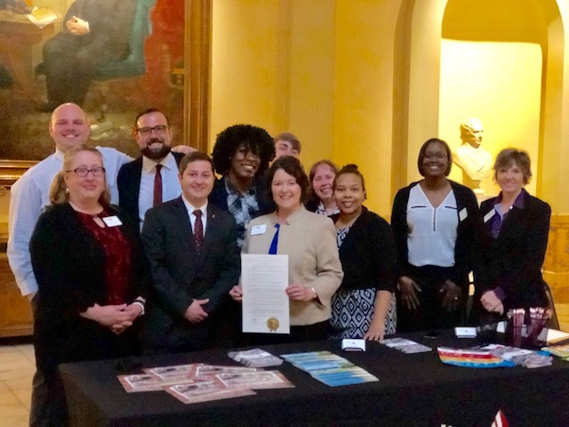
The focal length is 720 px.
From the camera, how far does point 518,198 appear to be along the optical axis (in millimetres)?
4371

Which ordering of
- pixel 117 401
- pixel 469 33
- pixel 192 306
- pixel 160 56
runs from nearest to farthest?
pixel 117 401 < pixel 192 306 < pixel 160 56 < pixel 469 33

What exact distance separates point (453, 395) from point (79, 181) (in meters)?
1.93

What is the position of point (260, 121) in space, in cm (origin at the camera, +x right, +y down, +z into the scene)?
(-27, -103, 802)

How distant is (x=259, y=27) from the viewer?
7.92m

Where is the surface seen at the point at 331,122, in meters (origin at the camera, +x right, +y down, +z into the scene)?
(0.53, -1.04, 8.18)

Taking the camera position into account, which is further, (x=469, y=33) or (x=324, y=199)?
(x=469, y=33)

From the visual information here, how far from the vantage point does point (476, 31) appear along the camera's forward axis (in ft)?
32.6

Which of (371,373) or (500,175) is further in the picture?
(500,175)

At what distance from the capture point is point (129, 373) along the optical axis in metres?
2.86

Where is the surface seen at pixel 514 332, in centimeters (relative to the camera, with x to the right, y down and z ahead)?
(112, 58, 349)

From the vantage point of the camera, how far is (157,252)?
3555 millimetres

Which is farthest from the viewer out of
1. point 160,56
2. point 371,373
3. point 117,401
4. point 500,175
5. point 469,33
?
point 469,33

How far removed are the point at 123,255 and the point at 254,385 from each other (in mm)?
1055

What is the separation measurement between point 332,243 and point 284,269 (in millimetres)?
325

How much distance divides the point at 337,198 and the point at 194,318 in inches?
41.3

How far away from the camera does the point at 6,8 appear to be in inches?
279

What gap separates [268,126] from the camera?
8.05m

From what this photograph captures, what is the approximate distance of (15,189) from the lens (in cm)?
393

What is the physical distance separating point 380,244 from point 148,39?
15.4 ft

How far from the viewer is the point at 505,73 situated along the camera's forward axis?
1005 cm

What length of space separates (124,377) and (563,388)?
72.9 inches

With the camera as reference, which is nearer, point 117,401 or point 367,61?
point 117,401
